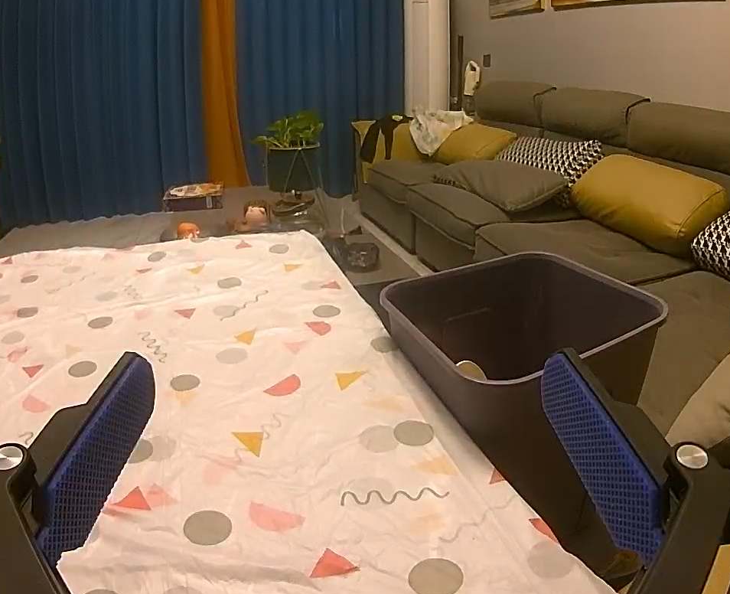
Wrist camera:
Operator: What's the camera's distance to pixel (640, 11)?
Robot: around 5.5 feet
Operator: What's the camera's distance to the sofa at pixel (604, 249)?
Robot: around 4.8 feet
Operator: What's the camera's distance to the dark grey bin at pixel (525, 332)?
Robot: around 1.9 feet
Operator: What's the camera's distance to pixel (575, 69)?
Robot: around 7.3 feet
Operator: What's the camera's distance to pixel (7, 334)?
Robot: around 1.5 feet
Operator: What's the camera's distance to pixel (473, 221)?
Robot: around 5.8 feet
